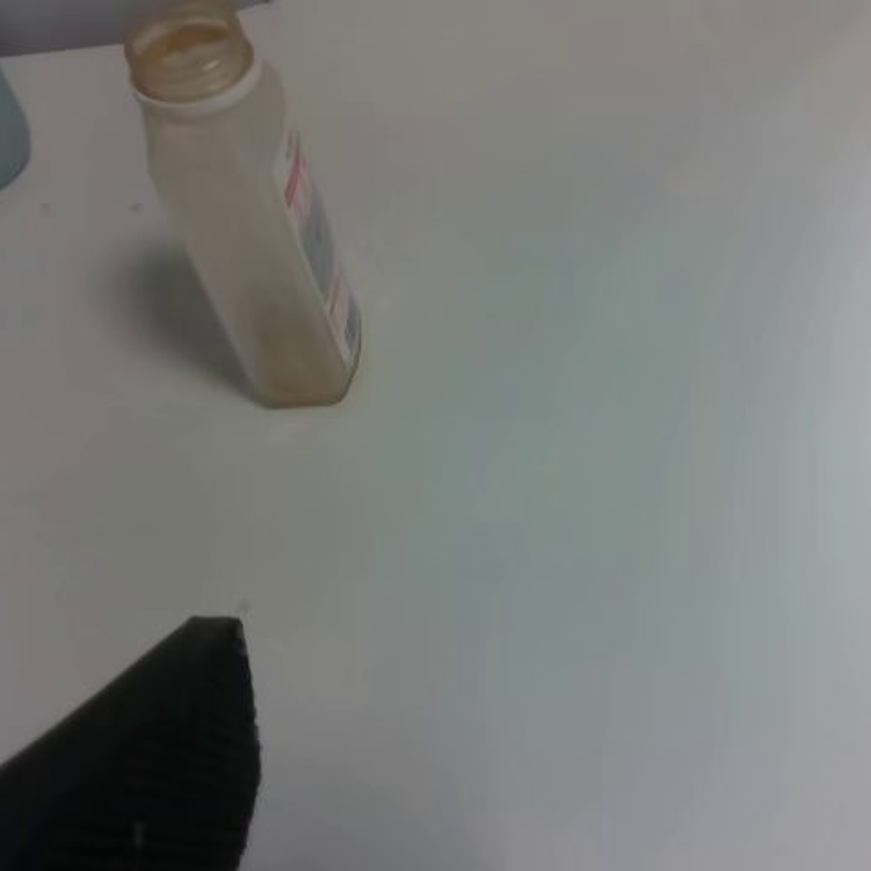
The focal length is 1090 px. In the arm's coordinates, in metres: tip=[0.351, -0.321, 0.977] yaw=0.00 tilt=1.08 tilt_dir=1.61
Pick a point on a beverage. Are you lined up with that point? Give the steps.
Beverage: pixel (303, 374)
Spot straight below the gripper: below the image
Gap right in the image ≈ -0.112 m
Gap up in the image ≈ 0.221 m
Image right, in the arm's axes = (cos(yaw), sin(yaw)) = (cos(0.00), sin(0.00)) = (1.000, 0.000)
Image up, in the arm's axes = (-sin(yaw), cos(yaw)) = (0.000, 1.000)
Move = gap right × image right + gap up × image up = -0.112 × (1.000, 0.000) + 0.221 × (0.000, 1.000) = (-0.112, 0.221) m
Target = tip + move = (0.351, -0.321) + (-0.112, 0.221) = (0.239, -0.100) m
Length of the move = √((-0.112)² + 0.221²) = 0.248 m
Lined up (within 0.02 m)? 0.248 ≥ 0.02, so no
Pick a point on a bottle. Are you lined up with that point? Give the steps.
Bottle: pixel (249, 236)
Spot straight below the gripper: below the image
Gap right in the image ≈ -0.111 m
Gap up in the image ≈ 0.217 m
Image right, in the arm's axes = (cos(yaw), sin(yaw)) = (cos(0.00), sin(0.00)) = (1.000, 0.000)
Image up, in the arm's axes = (-sin(yaw), cos(yaw)) = (0.000, 1.000)
Move = gap right × image right + gap up × image up = -0.111 × (1.000, 0.000) + 0.217 × (0.000, 1.000) = (-0.111, 0.217) m
Target = tip + move = (0.351, -0.321) + (-0.111, 0.217) = (0.240, -0.104) m
Length of the move = √((-0.111)² + 0.217²) = 0.244 m
Lined up (within 0.02 m)? 0.244 ≥ 0.02, so no
